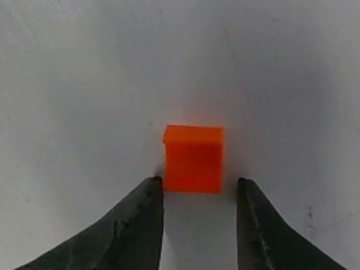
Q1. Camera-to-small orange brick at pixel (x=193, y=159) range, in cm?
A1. Approximately 14.2 centimeters.

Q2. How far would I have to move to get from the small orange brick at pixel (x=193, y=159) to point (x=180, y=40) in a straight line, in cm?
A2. Approximately 3.2 centimeters.

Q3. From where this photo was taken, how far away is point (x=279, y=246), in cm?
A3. Approximately 9.3 centimeters.

